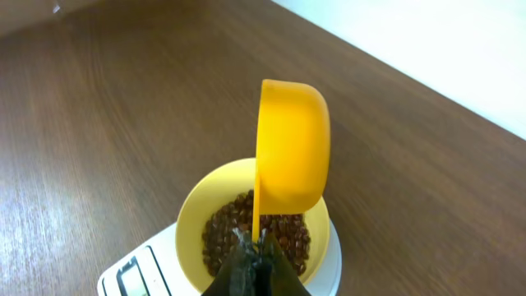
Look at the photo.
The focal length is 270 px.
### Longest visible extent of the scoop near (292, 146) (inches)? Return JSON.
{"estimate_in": 2.2}

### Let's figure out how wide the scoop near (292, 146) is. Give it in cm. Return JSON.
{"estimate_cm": 2.9}

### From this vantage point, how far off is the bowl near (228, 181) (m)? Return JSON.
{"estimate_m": 0.248}

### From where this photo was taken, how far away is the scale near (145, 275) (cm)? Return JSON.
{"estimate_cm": 25.3}

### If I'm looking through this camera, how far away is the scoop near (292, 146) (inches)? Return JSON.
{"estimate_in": 4.0}

